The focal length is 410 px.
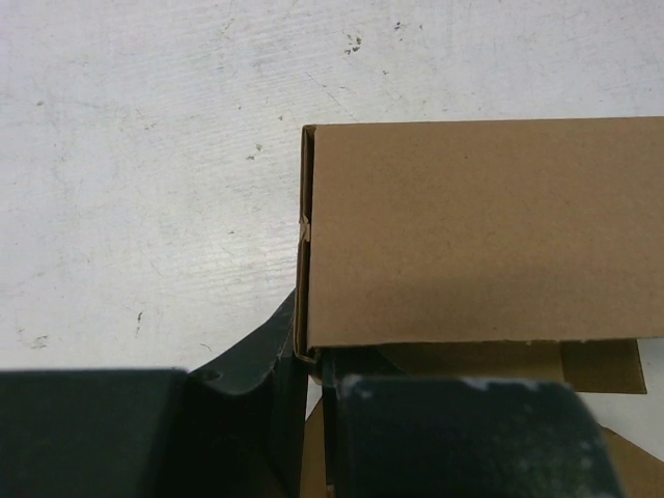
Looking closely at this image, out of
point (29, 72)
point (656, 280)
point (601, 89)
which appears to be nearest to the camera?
point (656, 280)

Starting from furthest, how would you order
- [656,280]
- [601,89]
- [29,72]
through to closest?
[29,72], [601,89], [656,280]

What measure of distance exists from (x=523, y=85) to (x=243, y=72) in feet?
0.485

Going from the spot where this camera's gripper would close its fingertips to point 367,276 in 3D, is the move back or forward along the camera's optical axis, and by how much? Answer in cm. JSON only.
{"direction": "back", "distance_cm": 5.3}

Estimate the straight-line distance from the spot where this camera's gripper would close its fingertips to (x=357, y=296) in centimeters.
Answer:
5.6

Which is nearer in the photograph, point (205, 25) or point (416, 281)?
point (416, 281)

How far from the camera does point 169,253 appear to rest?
20.7 cm

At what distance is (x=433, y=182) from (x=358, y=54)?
0.145 meters

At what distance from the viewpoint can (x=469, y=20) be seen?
0.217 meters

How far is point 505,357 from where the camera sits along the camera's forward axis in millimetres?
181

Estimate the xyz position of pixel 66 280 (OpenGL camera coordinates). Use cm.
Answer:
(-13.6, -1.4, -20.9)

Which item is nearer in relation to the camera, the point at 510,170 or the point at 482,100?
the point at 510,170

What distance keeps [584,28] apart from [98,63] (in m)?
0.265

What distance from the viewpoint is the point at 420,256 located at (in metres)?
0.097

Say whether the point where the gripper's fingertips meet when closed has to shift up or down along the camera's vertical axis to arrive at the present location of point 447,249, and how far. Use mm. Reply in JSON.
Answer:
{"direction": "up", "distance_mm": 18}

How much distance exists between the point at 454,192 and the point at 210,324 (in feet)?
0.467

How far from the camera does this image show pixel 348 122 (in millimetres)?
212

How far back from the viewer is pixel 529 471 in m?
0.029

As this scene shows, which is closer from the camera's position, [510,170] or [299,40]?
[510,170]

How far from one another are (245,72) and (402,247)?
0.551 ft

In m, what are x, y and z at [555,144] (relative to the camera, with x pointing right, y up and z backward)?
(0.059, 0.029, -0.106)

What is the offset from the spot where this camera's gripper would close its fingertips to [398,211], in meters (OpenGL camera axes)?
(0.022, 0.028, 0.048)

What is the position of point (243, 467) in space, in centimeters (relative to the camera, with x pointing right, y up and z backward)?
(-1.1, -2.8, -5.3)

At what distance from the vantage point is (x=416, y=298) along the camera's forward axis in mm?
94

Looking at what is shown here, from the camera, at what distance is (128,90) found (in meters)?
0.223

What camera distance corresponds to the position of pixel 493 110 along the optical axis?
8.19 inches

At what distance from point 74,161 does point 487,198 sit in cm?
21.6
